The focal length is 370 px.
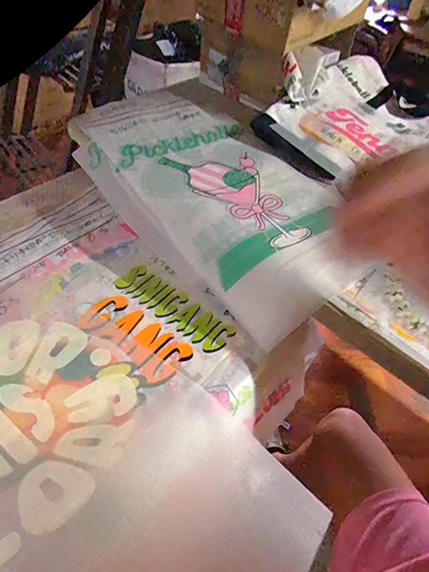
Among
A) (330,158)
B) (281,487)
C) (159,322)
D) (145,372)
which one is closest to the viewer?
(281,487)

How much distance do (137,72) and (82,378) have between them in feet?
7.407

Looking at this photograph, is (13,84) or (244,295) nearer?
(244,295)

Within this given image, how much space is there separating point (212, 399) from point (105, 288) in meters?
0.268

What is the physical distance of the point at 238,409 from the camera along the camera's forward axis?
511 millimetres

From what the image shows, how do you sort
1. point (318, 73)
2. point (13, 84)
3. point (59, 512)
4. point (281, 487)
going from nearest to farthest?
point (59, 512), point (281, 487), point (318, 73), point (13, 84)

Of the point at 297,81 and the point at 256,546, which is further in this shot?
the point at 297,81

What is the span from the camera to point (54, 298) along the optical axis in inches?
24.03

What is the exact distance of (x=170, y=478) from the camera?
0.431m

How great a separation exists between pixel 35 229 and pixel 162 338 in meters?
0.378

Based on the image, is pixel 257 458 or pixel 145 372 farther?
pixel 145 372

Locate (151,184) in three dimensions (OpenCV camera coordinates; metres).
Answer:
(-0.113, -0.182, 0.662)

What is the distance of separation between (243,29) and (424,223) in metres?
0.541

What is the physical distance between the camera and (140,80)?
2.263 meters

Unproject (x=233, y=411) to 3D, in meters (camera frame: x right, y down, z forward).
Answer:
(0.026, 0.172, 0.507)

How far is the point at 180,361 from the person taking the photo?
534 millimetres

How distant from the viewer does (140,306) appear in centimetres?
60.2

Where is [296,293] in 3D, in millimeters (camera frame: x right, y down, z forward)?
(118, 10, 533)

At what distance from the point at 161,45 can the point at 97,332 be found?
236.0cm

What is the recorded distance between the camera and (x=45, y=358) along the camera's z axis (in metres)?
0.535

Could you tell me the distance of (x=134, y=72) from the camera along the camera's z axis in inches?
89.74

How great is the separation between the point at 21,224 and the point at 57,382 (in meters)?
0.379

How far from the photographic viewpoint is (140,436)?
1.481 ft
